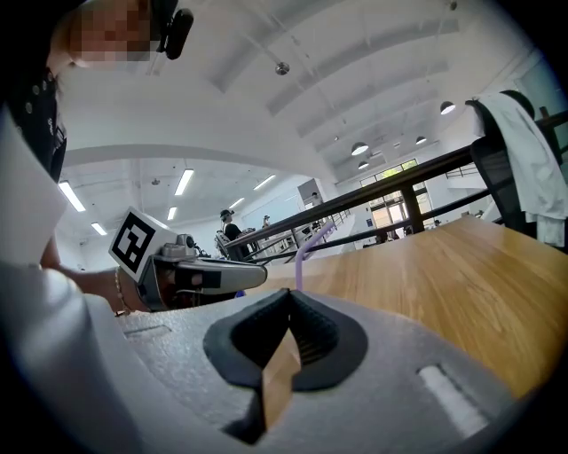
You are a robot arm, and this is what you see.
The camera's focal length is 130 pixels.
* **viewer distance to pixel [249, 105] (metres):** 2.36
* **pixel [214, 186] camera range (metres):** 4.89
* **deeper object, pixel [191, 225] vs pixel [333, 122]:** pixel [191, 225]
* **farther one between pixel [337, 152] and pixel [338, 234]:** pixel [337, 152]
